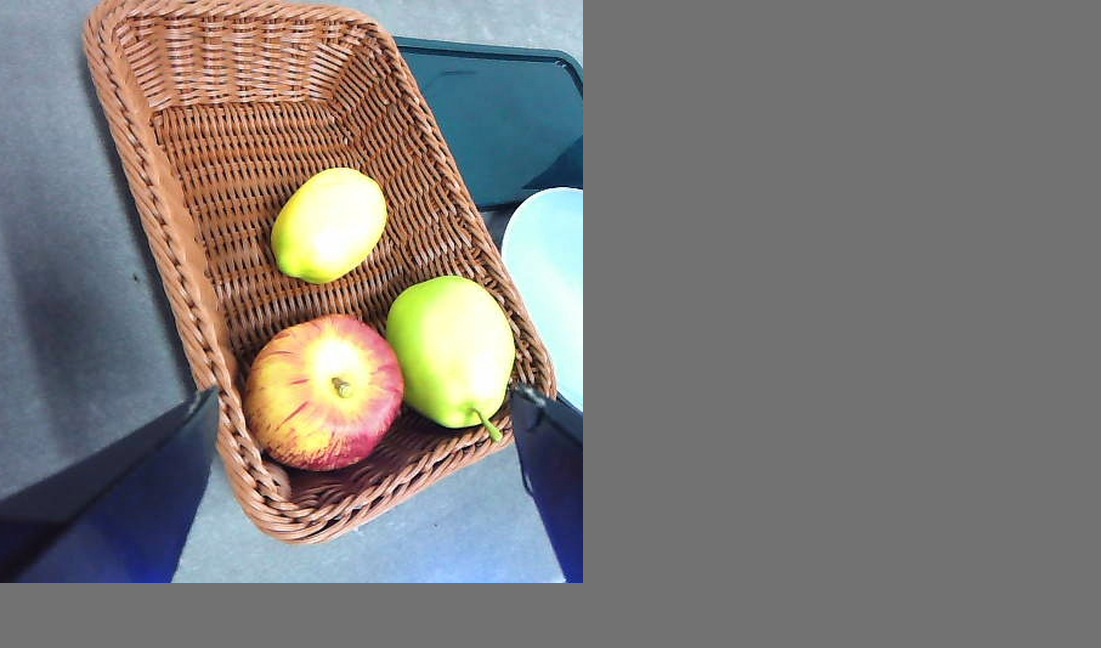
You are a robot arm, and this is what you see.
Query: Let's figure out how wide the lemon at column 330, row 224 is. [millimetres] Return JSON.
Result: {"answer_mm": 54}
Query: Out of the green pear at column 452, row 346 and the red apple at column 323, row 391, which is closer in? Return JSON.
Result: {"answer": "red apple"}
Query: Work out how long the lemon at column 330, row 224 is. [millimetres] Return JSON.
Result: {"answer_mm": 78}
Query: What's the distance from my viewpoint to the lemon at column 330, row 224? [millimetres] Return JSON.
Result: {"answer_mm": 298}
